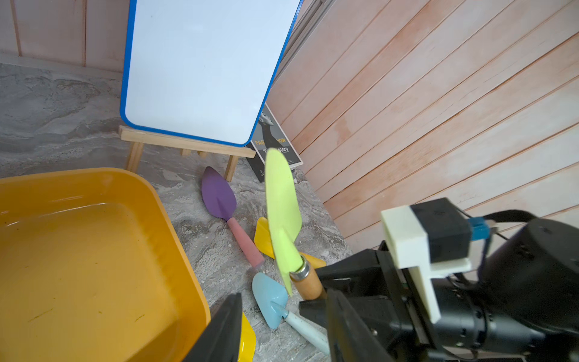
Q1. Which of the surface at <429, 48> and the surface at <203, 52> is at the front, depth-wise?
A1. the surface at <203, 52>

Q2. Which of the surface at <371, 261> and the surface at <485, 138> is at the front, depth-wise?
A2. the surface at <371, 261>

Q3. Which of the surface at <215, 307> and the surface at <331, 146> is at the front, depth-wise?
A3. the surface at <215, 307>

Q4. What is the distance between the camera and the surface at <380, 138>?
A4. 23.5 inches

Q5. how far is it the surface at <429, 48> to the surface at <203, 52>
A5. 21.2 inches

